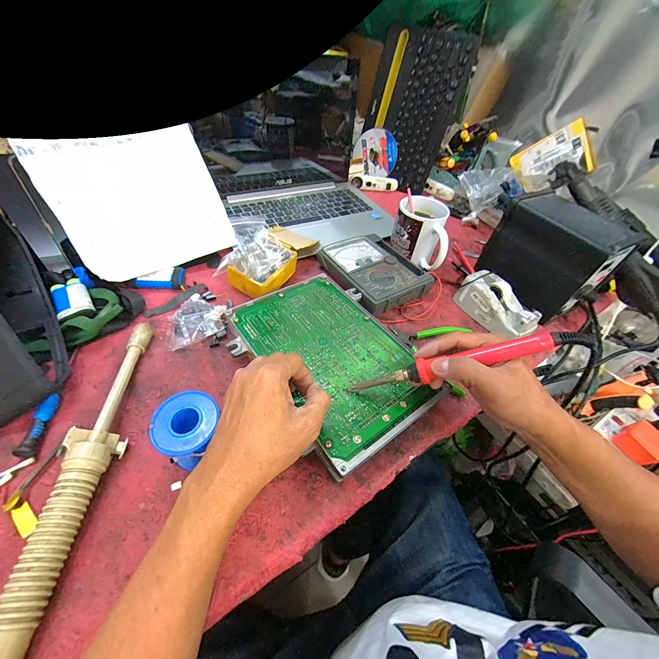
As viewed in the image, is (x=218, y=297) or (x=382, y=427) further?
(x=218, y=297)

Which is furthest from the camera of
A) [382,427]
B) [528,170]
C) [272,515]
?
[528,170]

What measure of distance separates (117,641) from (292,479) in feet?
0.48

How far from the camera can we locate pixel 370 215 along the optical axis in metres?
0.62

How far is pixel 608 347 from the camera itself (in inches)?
23.88

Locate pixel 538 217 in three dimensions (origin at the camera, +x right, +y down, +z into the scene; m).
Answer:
(0.296, -0.159, 0.423)

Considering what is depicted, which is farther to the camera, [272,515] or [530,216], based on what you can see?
[530,216]

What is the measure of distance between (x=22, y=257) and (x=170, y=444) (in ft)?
1.10

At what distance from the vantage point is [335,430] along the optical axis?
29.0 centimetres

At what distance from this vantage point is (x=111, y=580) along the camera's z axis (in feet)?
0.73

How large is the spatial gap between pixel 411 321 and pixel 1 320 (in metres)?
0.46

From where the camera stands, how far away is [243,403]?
0.23 m

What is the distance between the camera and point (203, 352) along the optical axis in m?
0.36

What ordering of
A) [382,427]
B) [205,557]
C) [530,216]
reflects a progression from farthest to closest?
[530,216]
[382,427]
[205,557]

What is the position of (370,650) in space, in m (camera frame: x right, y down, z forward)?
(0.040, 0.313, 0.290)

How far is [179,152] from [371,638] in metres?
0.66

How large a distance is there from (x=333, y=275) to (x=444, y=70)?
1.687 ft

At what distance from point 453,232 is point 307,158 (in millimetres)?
479

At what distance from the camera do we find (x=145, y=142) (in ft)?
1.40

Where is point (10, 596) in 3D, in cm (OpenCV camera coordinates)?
(-20.2, 16.9, 18.9)

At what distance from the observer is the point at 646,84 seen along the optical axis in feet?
1.55

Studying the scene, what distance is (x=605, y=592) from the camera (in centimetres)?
40.4

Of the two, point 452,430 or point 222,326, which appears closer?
point 452,430
